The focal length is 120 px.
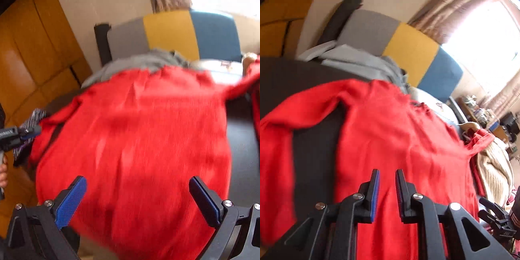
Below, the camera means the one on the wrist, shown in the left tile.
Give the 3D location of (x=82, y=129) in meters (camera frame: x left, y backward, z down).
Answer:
(0.112, -0.274, -0.003)

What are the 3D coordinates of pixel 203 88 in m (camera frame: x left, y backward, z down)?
(-0.167, -0.235, -0.100)

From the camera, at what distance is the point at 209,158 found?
12.6 centimetres

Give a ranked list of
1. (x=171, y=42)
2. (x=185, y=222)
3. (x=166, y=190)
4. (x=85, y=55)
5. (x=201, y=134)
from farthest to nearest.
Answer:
(x=85, y=55), (x=171, y=42), (x=201, y=134), (x=166, y=190), (x=185, y=222)

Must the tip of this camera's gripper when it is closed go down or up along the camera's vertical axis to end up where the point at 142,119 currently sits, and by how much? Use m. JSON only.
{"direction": "up", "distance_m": 0.066}

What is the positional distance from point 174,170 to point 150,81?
0.272 metres

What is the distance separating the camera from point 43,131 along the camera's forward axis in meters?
0.401

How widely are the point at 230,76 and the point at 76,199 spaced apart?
0.472 m

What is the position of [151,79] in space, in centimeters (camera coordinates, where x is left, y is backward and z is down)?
(-6.2, -33.4, -14.7)

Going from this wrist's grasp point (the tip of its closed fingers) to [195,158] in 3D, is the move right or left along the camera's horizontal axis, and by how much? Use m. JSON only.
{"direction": "right", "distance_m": 0.073}

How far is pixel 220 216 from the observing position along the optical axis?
0.045 metres

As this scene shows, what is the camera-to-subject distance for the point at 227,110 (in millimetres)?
184

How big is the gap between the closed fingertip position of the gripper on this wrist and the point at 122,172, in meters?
0.037

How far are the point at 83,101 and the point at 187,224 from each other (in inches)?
17.33

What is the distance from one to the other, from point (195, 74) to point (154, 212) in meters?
0.358

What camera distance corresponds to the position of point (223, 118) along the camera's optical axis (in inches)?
6.21

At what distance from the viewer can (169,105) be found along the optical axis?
0.225 metres

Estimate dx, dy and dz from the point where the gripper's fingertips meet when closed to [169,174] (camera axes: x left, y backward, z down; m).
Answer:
(-0.038, -0.009, 0.006)

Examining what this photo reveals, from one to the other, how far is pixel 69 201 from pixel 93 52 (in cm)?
161.3

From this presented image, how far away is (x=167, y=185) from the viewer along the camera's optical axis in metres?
0.125

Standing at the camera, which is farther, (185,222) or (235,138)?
(235,138)

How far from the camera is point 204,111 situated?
184 mm

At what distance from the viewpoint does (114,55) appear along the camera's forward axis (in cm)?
97.1

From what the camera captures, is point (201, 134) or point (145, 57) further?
point (145, 57)

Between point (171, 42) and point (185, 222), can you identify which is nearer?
point (185, 222)

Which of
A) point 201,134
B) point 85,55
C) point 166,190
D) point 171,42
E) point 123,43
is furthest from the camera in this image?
point 85,55

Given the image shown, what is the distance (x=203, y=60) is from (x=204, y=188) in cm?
81.5
